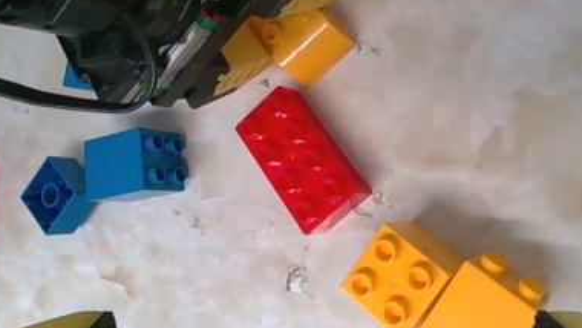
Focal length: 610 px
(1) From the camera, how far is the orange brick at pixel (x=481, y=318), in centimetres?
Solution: 21.6 centimetres
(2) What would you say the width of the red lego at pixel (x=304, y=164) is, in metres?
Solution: 0.035 metres
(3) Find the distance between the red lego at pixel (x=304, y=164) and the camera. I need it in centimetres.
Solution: 26.9 centimetres
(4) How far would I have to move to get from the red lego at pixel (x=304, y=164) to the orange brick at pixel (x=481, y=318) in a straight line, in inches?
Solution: 3.9 inches
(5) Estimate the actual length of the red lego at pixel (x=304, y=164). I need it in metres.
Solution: 0.065 metres
